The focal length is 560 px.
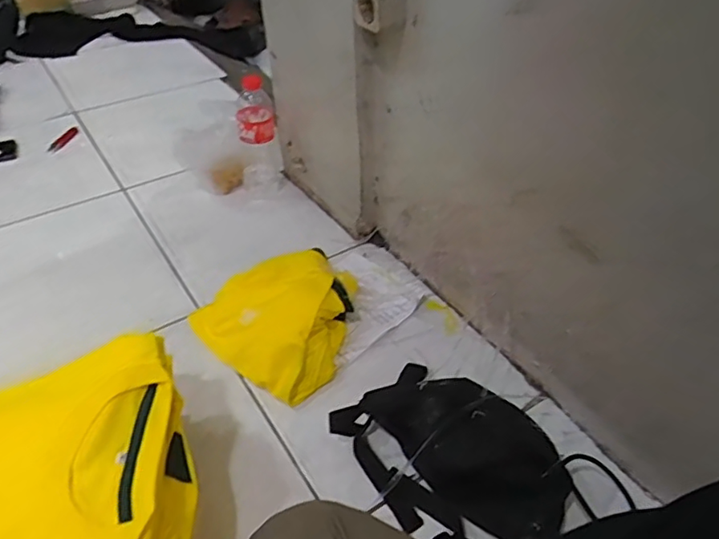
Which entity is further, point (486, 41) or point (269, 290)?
point (269, 290)

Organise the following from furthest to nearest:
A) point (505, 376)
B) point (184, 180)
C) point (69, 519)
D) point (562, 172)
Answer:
point (184, 180) → point (505, 376) → point (562, 172) → point (69, 519)

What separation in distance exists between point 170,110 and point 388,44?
2.780 feet

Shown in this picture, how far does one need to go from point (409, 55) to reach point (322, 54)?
16.6 cm

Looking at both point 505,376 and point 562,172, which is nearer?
point 562,172

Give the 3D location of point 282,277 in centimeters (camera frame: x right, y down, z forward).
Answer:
(-11.5, 1.3, 83.8)

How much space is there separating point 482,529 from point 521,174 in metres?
0.392

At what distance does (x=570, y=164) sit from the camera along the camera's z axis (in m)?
0.540

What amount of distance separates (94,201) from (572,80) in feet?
3.205

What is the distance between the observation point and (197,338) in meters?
0.808

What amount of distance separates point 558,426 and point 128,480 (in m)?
0.506

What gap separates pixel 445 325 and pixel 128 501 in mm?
507

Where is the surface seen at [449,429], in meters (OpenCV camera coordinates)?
(0.101, 0.180, 0.622)

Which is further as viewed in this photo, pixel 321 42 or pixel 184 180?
pixel 184 180

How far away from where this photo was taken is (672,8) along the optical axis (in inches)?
9.66

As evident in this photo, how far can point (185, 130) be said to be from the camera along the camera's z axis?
1.044 m

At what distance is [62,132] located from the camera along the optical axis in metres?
1.353

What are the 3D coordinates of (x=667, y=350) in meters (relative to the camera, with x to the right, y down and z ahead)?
(0.328, 0.086, 0.591)

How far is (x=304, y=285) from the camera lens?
2.663 ft

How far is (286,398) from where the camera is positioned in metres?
0.731

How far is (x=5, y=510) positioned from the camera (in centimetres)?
47.0

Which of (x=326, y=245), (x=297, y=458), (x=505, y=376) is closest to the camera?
(x=297, y=458)

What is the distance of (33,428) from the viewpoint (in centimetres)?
52.7
